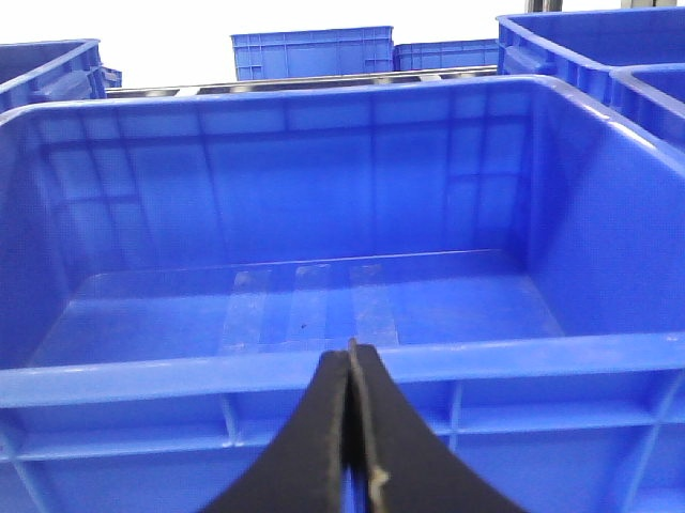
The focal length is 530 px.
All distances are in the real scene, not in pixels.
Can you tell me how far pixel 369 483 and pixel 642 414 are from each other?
0.444 feet

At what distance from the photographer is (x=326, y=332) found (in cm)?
41.0

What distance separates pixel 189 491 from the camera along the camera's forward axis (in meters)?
0.184

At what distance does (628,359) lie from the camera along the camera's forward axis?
14.9 centimetres

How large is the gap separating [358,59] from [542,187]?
113.1 centimetres

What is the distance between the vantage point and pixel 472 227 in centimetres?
48.3

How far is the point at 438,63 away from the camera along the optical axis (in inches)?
70.40

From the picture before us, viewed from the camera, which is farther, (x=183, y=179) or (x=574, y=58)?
(x=574, y=58)

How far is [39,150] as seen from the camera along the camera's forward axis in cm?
42.2

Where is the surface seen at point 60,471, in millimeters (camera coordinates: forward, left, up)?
(174, 91, -75)

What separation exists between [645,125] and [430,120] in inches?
6.01

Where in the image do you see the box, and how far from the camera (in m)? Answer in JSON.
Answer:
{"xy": [268, 372], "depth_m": 0.153}

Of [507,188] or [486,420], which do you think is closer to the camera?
[486,420]

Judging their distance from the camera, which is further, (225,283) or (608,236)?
(225,283)

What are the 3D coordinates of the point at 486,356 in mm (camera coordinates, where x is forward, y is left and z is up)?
(154, -43, -33)

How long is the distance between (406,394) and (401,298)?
280 millimetres

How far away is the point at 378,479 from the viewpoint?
6.8 cm

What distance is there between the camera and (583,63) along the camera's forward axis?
0.466 metres
